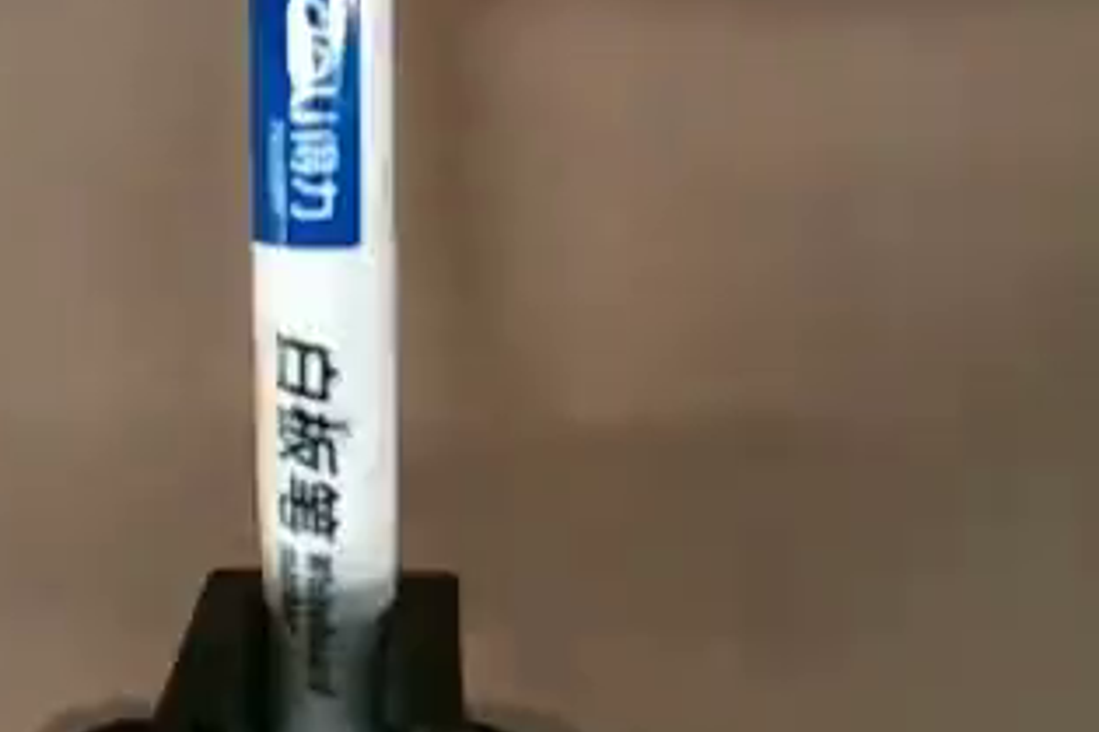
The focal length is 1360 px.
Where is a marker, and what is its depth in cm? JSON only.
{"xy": [323, 295], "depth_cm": 13.3}
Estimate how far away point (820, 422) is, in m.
0.172
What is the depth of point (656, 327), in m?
0.171
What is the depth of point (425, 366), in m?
0.175
